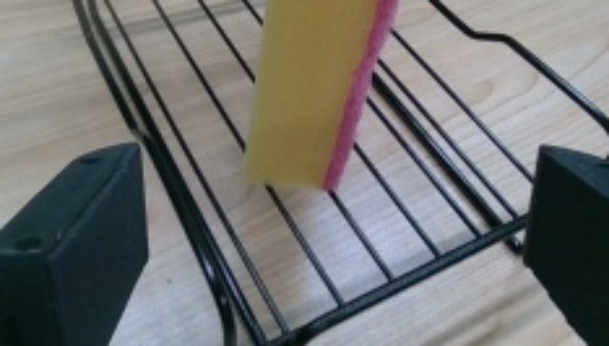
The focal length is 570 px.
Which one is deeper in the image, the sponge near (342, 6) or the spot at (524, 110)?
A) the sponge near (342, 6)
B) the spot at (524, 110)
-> B
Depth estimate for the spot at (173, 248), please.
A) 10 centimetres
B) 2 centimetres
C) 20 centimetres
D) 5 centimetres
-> C
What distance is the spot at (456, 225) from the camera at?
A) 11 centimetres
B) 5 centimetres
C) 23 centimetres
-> C
